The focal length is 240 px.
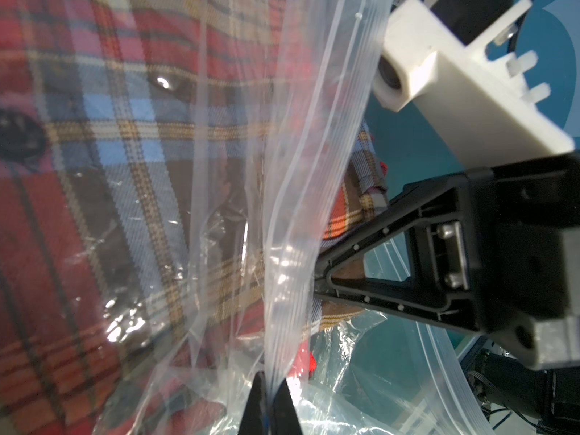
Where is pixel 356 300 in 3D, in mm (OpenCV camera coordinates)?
(33, 40, 128)

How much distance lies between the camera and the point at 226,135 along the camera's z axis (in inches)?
4.04

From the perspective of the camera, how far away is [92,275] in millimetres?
73

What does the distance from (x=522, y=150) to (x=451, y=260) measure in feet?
0.159

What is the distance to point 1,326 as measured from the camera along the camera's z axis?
0.198ft

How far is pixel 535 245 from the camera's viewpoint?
0.303ft

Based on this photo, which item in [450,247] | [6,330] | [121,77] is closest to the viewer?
[6,330]

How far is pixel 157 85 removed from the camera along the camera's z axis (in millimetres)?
89

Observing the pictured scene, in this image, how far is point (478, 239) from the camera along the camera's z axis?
0.351 ft

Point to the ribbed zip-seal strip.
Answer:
[306,181]

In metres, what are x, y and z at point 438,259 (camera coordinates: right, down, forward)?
(0.066, 0.018, 0.116)

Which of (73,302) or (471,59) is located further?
(471,59)

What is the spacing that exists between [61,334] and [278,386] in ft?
0.230

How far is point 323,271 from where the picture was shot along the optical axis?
12.8cm

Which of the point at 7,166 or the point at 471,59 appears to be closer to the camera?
the point at 7,166

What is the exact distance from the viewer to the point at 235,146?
104mm

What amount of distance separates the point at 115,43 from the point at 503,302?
169mm
